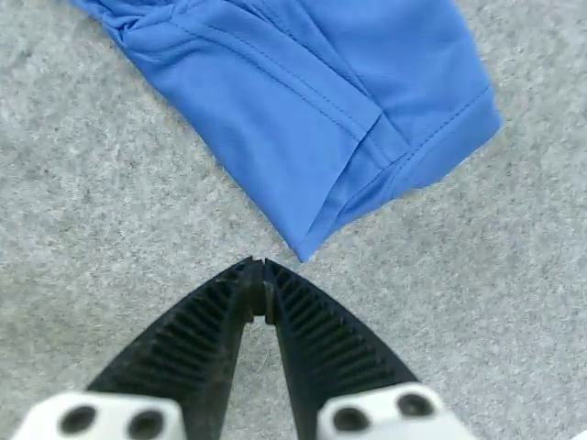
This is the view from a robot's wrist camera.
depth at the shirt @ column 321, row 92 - 8.5 inches
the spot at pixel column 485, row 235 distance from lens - 10.6 inches
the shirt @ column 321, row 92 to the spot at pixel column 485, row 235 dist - 5.7 inches
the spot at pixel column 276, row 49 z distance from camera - 8.0 inches
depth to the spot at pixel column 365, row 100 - 8.5 inches
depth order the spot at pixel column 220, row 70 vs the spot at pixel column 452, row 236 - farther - the spot at pixel column 452, row 236
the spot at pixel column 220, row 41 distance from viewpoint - 7.8 inches
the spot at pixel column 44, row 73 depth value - 7.5 inches
